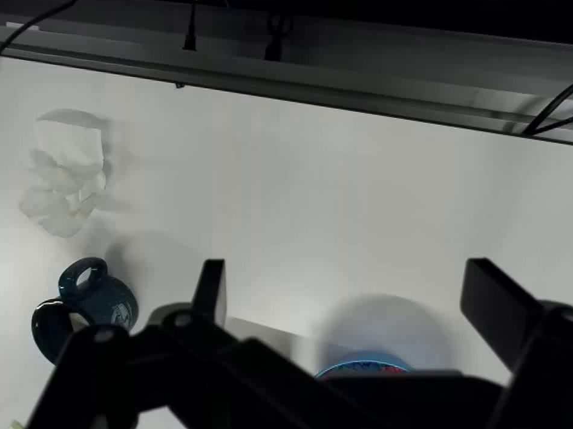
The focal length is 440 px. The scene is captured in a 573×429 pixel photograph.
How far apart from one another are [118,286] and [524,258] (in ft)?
1.621

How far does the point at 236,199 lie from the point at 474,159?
26.6 centimetres

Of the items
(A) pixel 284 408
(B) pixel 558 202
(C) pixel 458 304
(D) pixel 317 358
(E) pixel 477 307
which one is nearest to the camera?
(A) pixel 284 408

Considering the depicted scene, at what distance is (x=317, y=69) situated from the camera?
0.498 m

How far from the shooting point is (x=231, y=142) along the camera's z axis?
0.522 m

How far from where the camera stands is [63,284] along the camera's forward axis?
1.765ft

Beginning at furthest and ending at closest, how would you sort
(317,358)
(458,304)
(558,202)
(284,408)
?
(317,358) → (458,304) → (558,202) → (284,408)

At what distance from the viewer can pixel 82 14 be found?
24.08 inches

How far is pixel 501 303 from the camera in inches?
5.41

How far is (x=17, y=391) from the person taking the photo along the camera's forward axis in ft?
2.389

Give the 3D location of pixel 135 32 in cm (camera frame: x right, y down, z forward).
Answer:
(-18.7, -22.5, 54.2)

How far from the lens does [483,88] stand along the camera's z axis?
18.31 inches

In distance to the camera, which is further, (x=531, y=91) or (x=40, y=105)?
(x=40, y=105)

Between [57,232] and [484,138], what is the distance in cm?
51.6

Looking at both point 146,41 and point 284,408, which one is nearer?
point 284,408

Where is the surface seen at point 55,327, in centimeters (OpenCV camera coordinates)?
(-30.2, 14.8, 56.7)

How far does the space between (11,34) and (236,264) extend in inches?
16.30

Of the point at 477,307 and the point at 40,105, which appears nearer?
the point at 477,307

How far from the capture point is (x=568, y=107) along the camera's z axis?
451 millimetres

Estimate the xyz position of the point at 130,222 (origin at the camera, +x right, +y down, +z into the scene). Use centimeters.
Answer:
(-20.9, 1.1, 58.4)

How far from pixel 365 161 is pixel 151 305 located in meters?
0.352

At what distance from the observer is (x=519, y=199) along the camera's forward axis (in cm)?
46.7

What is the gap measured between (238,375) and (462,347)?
1.639 ft
